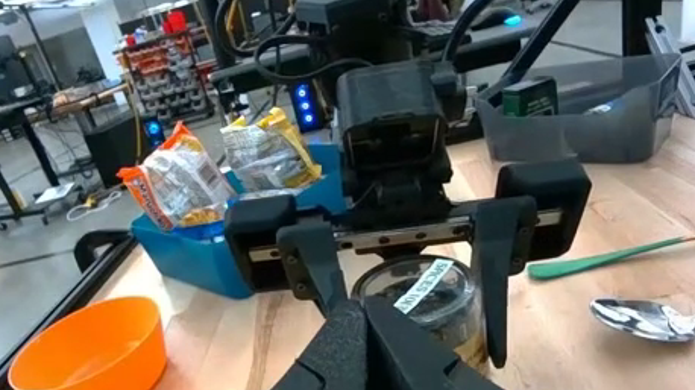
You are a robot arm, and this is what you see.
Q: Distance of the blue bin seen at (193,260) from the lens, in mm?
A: 488 mm or so.
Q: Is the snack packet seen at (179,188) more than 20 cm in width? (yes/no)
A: no
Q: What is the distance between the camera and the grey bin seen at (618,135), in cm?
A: About 50.7 cm from the camera.
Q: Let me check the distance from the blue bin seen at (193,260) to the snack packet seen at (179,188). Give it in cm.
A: They're about 10.4 cm apart.
